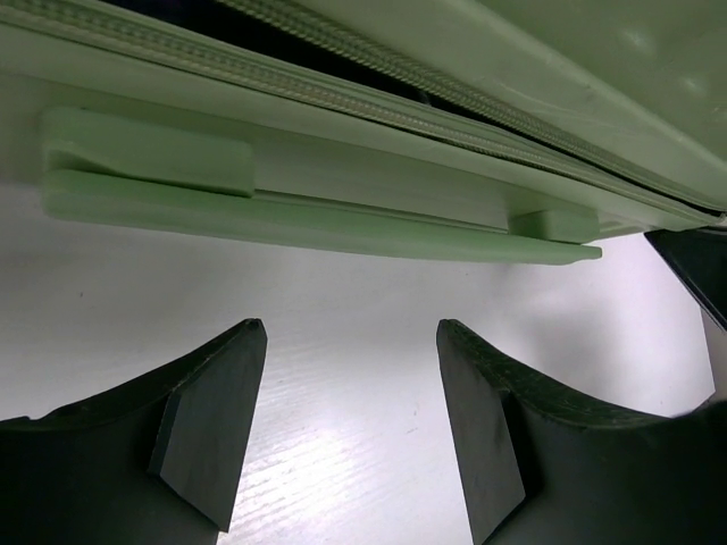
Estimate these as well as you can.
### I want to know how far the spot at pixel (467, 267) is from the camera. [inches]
around 12 in

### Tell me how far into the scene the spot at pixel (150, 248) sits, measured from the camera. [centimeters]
around 18 cm

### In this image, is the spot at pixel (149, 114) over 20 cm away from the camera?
no

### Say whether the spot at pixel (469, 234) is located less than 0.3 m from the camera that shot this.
yes

